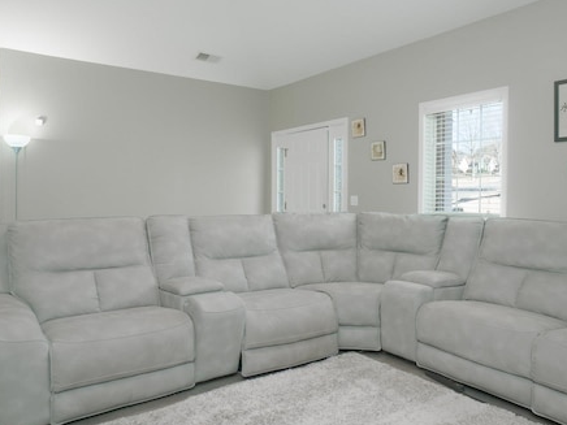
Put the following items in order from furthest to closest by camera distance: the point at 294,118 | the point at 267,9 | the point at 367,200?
1. the point at 294,118
2. the point at 367,200
3. the point at 267,9

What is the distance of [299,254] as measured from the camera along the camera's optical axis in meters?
3.81

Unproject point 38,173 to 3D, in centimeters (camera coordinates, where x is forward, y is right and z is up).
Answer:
(508, -270, 43)

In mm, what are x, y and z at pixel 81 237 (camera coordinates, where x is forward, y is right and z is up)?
(2946, -1286, -155)

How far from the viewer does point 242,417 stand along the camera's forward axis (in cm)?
233

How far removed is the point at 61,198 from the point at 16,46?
165 cm

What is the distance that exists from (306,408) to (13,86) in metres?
4.54

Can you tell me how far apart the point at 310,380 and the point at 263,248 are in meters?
1.15

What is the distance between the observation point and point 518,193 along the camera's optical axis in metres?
3.74

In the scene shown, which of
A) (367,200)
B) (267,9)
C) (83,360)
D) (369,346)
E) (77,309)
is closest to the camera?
(83,360)

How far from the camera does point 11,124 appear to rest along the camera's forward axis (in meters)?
4.86

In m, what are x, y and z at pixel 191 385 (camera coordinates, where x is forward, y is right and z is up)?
(2.68, -0.53, -0.99)

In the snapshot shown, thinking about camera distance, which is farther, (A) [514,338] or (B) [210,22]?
(B) [210,22]

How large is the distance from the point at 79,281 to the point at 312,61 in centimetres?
366

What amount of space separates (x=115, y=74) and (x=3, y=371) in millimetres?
4196

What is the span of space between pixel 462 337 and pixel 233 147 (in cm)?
440

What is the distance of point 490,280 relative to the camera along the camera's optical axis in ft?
10.3

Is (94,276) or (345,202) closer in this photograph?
(94,276)

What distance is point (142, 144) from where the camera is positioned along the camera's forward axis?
224 inches

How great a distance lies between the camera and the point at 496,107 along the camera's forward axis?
3.95m

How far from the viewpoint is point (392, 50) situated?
4.75 metres

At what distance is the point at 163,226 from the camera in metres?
3.28

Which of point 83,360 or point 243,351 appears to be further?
point 243,351
